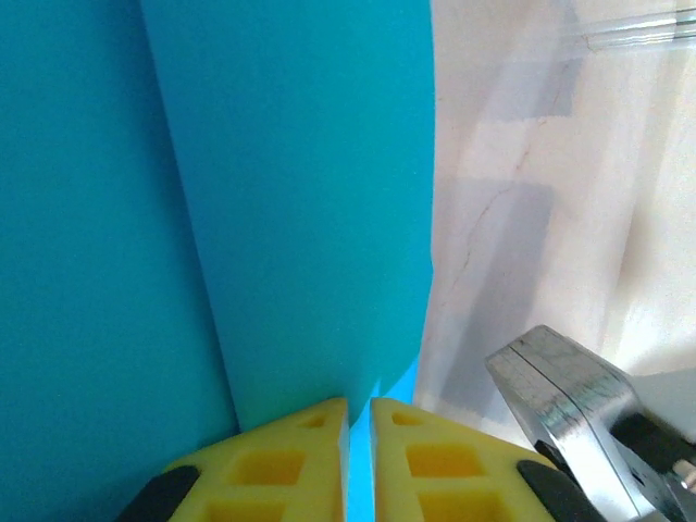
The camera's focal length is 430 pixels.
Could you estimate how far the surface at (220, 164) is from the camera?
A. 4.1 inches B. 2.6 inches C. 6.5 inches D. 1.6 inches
B

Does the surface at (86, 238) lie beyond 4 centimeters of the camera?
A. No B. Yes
B

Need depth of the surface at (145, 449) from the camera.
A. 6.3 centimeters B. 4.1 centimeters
A

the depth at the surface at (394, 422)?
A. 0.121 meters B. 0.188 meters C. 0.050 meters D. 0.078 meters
D

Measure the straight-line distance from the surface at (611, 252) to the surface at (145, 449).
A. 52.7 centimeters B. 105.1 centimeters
A

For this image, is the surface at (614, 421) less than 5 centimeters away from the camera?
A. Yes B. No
B

